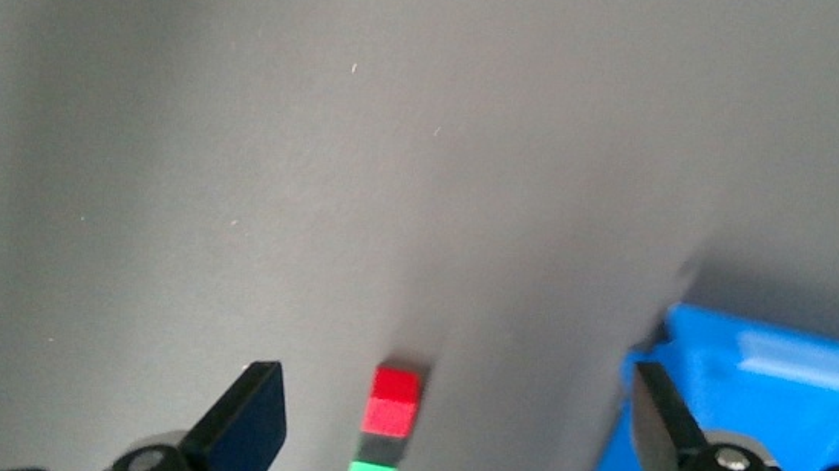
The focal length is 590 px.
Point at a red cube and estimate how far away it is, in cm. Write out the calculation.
Position in the image: (394, 401)
Opposite edges: (385, 435), (400, 371)
Size in pixels = sqrt((400 - 385)**2 + (435 - 371)**2) = 66 px
Physical size ~ 5.0 cm
Distance from the camera = focal length * physical size / size in pixels = 590 * 5.0 / 66 = 44.7 cm
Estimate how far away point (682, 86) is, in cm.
40.2
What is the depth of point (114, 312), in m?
0.445
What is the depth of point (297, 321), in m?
0.457
